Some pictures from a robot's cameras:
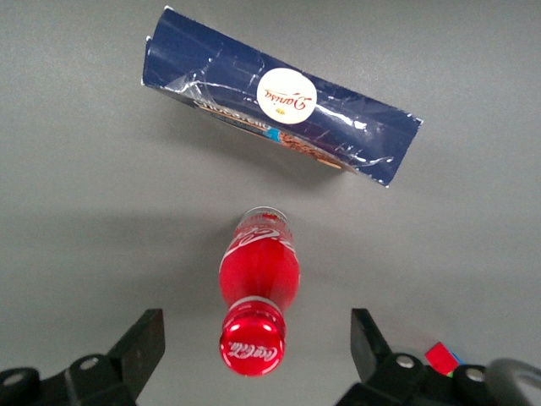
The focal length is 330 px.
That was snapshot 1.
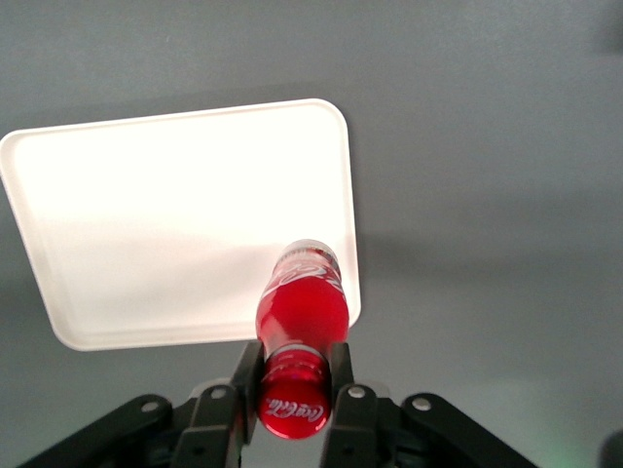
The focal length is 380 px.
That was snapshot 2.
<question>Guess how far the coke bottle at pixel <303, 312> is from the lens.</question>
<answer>roughly 18.2 cm</answer>
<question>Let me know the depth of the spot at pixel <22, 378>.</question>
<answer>roughly 49.6 cm</answer>
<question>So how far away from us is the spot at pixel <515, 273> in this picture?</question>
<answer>roughly 44.2 cm</answer>
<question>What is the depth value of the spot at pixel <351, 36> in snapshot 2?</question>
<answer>roughly 37.4 cm</answer>
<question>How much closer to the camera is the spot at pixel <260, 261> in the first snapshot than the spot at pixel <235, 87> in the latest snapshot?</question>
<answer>20.1 cm</answer>
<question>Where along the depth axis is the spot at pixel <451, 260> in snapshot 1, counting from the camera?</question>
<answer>roughly 32.4 cm</answer>
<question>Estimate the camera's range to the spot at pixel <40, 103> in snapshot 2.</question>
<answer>roughly 39.7 cm</answer>
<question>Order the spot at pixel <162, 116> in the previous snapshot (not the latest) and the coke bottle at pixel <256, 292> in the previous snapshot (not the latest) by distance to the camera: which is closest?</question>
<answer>the coke bottle at pixel <256, 292> in the previous snapshot (not the latest)</answer>
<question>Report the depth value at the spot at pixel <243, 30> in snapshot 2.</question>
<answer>roughly 37.3 cm</answer>
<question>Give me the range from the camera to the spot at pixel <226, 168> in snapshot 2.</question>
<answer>roughly 41.1 cm</answer>
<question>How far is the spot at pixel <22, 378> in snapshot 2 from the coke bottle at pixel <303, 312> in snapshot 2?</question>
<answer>roughly 52.1 cm</answer>
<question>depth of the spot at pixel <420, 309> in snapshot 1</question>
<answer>roughly 33.2 cm</answer>
